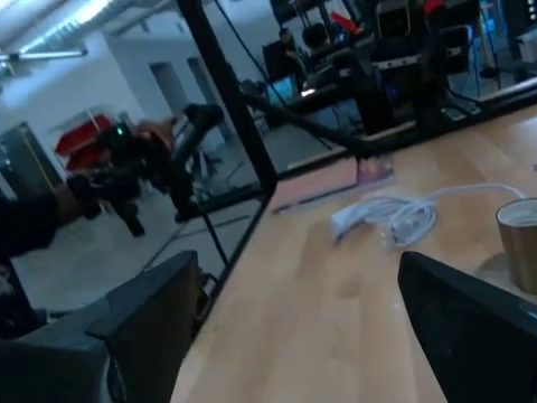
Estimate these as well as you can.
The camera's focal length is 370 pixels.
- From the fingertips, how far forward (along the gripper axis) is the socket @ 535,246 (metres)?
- ~0.135 metres
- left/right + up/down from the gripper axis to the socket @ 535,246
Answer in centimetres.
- right by 18.3 centimetres and down by 6.4 centimetres
